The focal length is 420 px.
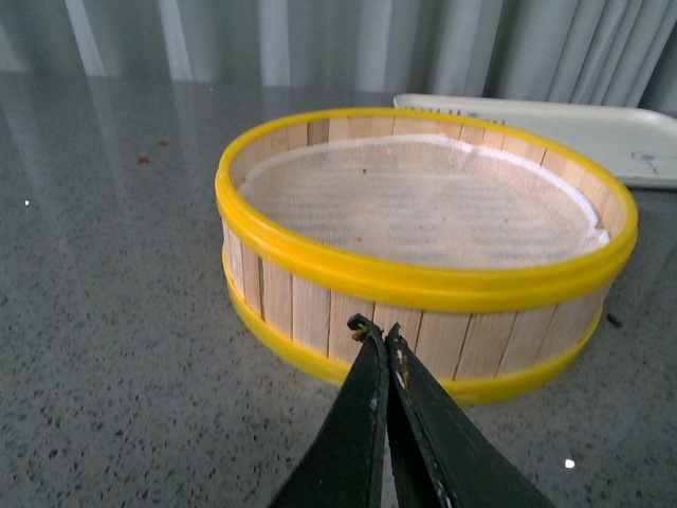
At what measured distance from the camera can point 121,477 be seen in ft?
0.489

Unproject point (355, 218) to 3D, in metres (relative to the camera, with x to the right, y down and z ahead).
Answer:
(0.011, -0.026, 0.260)

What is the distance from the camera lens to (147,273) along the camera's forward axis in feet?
0.814

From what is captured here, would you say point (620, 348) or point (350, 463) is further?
point (620, 348)

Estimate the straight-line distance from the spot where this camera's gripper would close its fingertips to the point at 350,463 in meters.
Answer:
0.041

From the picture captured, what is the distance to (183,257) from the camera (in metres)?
0.263

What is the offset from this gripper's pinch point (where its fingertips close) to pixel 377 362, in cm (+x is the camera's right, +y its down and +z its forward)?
(-0.1, -0.1, -1.6)

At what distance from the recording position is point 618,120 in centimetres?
61.9

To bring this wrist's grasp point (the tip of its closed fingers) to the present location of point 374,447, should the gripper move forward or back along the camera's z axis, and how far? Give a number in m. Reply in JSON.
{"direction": "back", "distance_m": 0.037}

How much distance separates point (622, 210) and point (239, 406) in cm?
20.3

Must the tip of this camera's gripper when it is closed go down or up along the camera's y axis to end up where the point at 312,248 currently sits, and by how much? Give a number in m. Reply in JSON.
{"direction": "up", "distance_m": 0.026}

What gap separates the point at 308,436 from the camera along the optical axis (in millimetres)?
167

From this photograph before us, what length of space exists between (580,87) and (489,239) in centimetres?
58.1

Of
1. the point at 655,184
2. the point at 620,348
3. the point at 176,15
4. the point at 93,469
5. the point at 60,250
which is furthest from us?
the point at 176,15

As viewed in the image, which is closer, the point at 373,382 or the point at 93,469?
the point at 373,382

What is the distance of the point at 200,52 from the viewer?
2.171 feet

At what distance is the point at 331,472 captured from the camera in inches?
2.36

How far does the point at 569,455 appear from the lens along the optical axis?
16.6 centimetres

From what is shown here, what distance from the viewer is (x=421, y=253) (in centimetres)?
22.9

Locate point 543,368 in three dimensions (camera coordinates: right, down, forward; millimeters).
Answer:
(90, 47, 184)

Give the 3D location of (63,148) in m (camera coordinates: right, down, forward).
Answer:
(-0.267, -0.109, 0.408)

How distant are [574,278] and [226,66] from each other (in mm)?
686

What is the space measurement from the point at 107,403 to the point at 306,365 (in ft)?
0.274

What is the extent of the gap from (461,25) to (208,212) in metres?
0.533

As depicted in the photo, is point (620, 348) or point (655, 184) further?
point (655, 184)

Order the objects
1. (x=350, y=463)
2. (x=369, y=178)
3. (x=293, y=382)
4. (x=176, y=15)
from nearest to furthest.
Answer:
(x=350, y=463) → (x=293, y=382) → (x=369, y=178) → (x=176, y=15)

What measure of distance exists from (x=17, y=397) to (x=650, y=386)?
0.922ft
